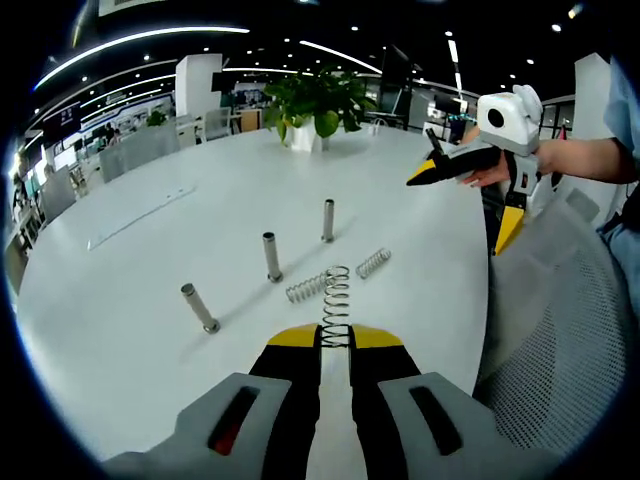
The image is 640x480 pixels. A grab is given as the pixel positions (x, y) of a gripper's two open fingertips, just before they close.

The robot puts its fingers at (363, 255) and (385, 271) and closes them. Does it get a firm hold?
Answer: Yes

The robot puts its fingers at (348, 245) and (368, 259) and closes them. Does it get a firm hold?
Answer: No

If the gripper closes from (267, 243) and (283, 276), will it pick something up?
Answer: Yes

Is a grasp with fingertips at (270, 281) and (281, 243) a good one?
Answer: Yes

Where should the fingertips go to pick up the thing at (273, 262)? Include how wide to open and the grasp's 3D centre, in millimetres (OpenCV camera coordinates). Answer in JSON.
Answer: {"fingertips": [[249, 263], [294, 257]], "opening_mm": 47, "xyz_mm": [-57, 26, 208]}

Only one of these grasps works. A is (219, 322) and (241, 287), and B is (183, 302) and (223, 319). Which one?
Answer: B

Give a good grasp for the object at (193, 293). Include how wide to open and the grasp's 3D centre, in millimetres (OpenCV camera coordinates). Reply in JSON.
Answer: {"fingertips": [[190, 326], [209, 297]], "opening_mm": 33, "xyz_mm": [-109, 66, 148]}

